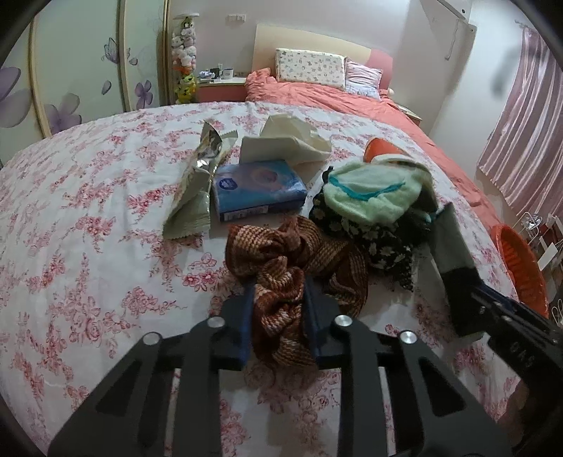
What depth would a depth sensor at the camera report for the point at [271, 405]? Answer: 8.9 centimetres
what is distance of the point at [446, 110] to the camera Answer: 196.2 centimetres
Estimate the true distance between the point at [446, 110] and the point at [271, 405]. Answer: 343.1 centimetres
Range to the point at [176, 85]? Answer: 155.1 centimetres
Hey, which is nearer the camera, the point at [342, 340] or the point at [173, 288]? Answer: The point at [342, 340]
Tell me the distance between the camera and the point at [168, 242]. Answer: 14.6 centimetres
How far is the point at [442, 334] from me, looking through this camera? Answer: 12.3 centimetres
